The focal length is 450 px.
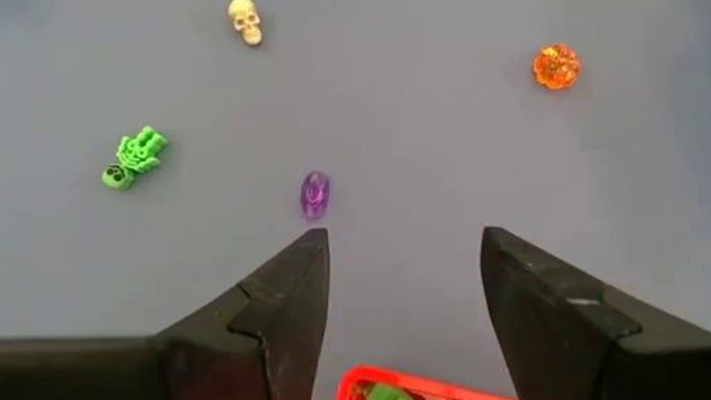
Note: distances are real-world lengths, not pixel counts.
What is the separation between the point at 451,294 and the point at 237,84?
159 millimetres

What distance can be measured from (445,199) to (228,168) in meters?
0.12

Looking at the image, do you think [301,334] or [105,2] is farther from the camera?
[105,2]

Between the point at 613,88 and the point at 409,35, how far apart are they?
120 mm

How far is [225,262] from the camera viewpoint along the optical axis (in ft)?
0.75

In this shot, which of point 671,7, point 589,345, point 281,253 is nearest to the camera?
point 589,345

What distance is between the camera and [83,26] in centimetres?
24.5

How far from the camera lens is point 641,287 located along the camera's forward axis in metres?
0.23

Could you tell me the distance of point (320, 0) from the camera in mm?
251

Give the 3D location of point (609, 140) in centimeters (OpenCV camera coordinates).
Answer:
(14.1, -3.3, 24.2)

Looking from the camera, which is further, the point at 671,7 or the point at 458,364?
the point at 671,7

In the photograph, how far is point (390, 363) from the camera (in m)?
0.22

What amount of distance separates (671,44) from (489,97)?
0.12m

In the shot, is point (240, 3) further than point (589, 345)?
Yes

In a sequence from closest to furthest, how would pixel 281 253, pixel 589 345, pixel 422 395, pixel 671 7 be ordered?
pixel 589 345 → pixel 281 253 → pixel 422 395 → pixel 671 7

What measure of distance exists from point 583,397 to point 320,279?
50 millimetres

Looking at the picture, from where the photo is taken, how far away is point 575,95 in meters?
0.25

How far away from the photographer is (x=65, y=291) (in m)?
0.22

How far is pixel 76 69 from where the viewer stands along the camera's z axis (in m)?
0.24

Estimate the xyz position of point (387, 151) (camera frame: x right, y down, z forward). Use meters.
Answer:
(0.017, -0.026, 0.238)

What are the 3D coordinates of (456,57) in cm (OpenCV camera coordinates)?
(5.7, -8.1, 24.7)

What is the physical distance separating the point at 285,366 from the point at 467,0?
24.4 centimetres

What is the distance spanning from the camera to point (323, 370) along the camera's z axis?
22.0cm
